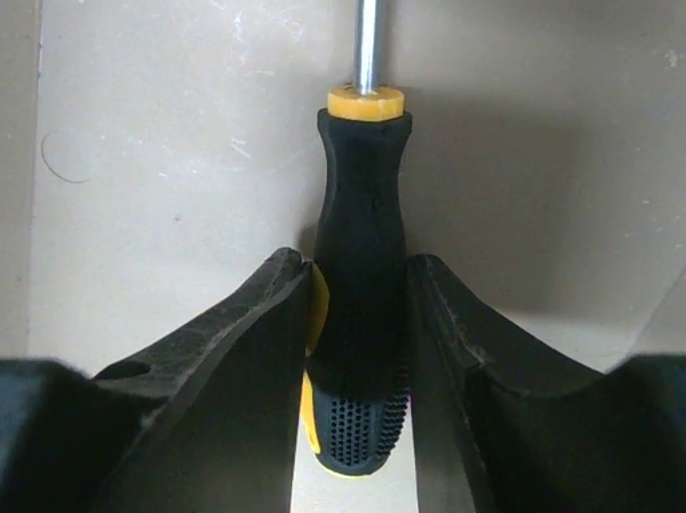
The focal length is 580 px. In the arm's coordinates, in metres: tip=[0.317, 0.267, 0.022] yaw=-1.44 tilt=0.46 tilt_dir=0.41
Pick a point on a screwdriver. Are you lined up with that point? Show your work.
Screwdriver: pixel (354, 387)
Going straight down, the gripper lands at: (356, 263)
Offset right in the picture ≈ 0.002 m
Offset up in the picture ≈ -0.019 m
Picture right, in the arm's axes = (cos(yaw), sin(yaw)) = (cos(-1.44), sin(-1.44)) = (0.130, -0.991)
Picture up, in the arm's axes = (-sin(yaw), cos(yaw)) = (0.991, 0.130)
Move = offset right · picture right + offset up · picture up = 0.002 · (0.130, -0.991) + (-0.019) · (0.991, 0.130) = (-0.019, -0.004) m
New position = tip + move = (0.317, 0.267) + (-0.019, -0.004) = (0.298, 0.263) m
Length of the move = √((-0.019)² + (-0.004)²) = 0.019 m
Lined up (within 0.02 m)? 0.019 < 0.02, so yes
